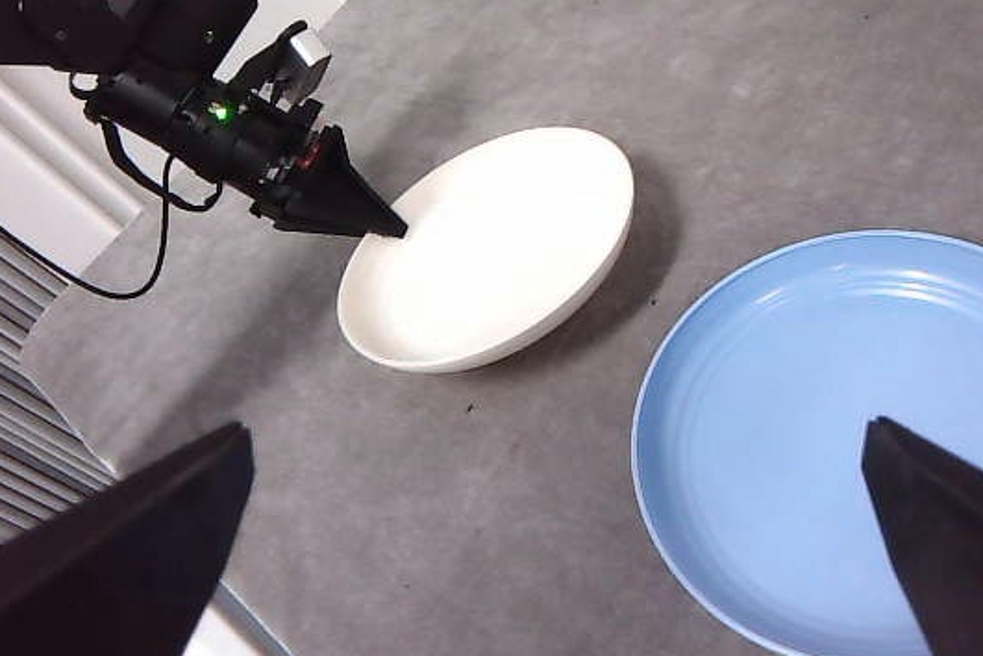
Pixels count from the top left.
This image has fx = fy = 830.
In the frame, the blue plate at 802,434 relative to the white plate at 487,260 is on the right.
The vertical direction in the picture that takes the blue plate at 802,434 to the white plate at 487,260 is up.
